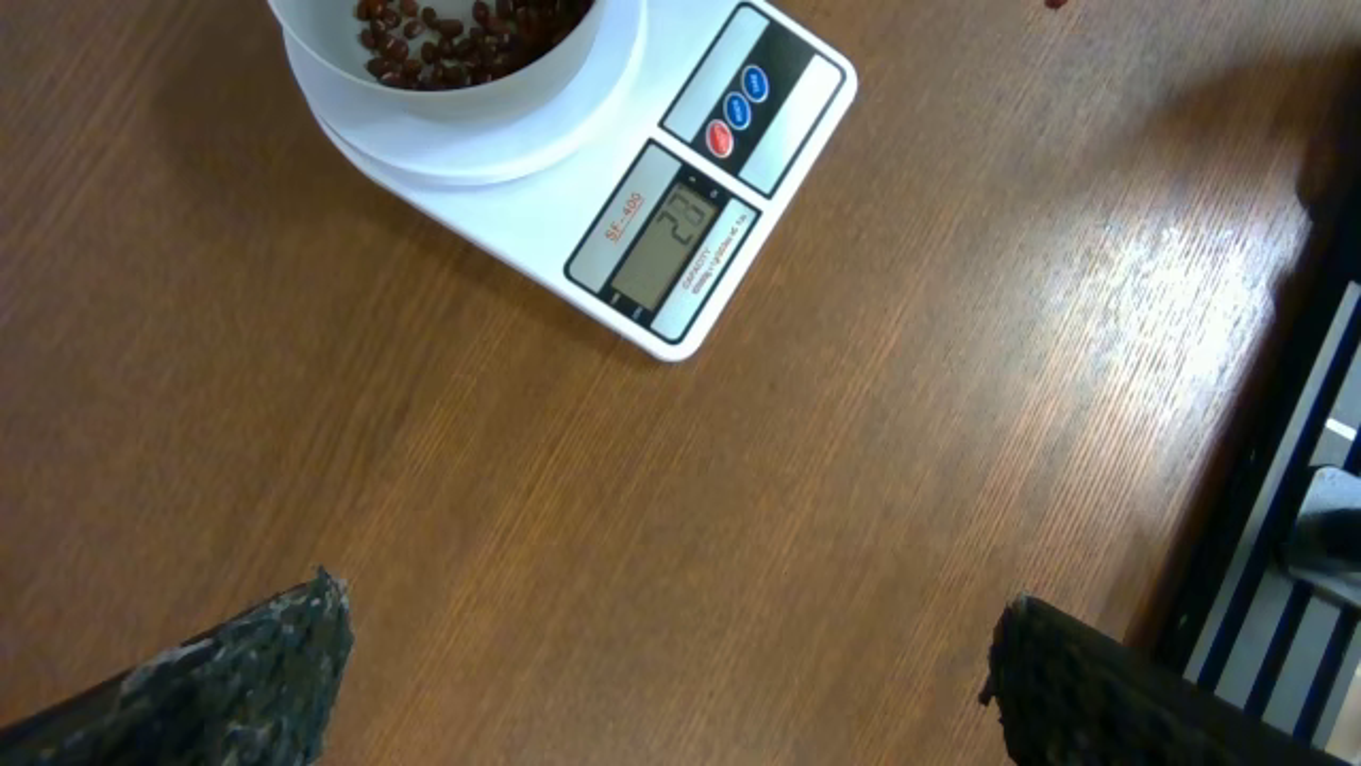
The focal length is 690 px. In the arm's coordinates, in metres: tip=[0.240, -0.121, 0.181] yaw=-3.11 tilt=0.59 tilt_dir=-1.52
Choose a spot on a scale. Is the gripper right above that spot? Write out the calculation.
Scale: pixel (622, 190)
Spot straight below the gripper: (683, 529)
Offset right in the picture ≈ -0.027 m
Offset up in the picture ≈ 0.136 m
Picture right, in the arm's axes = (cos(yaw), sin(yaw)) = (cos(-3.11), sin(-3.11)) = (-1.000, -0.032)
Picture up, in the arm's axes = (-sin(yaw), cos(yaw)) = (0.032, -1.000)
Move = offset right × picture right + offset up × picture up = -0.027 × (-1.000, -0.032) + 0.136 × (0.032, -1.000) = (0.031, -0.135) m
Target = tip + move = (0.240, -0.121) + (0.031, -0.135) = (0.271, -0.256) m
Distance to move = √(0.031² + (-0.135)²) = 0.139 m
Lined up (within 0.02 m)? 0.139 ≥ 0.02, so no
